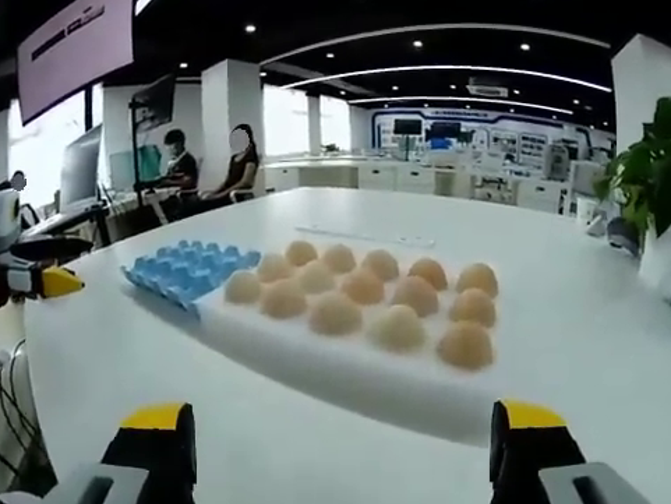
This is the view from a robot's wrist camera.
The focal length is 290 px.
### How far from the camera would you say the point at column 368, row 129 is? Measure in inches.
263.0

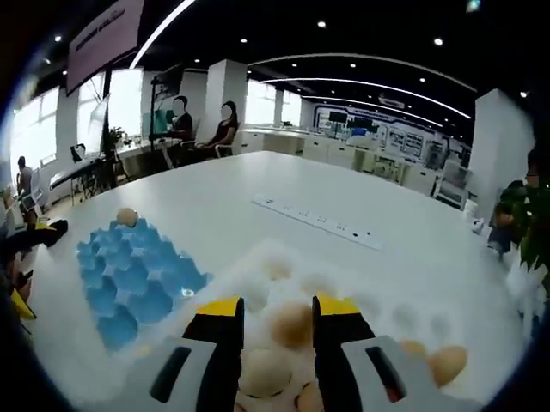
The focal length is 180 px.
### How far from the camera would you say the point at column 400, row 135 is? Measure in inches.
205.1

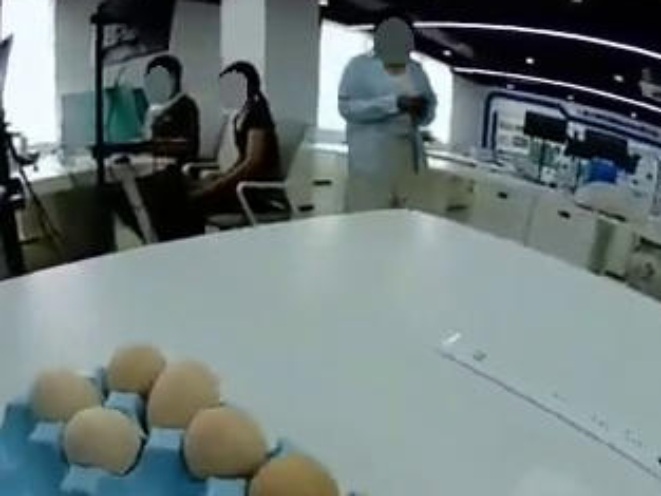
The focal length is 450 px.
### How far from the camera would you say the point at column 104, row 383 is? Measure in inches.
9.7

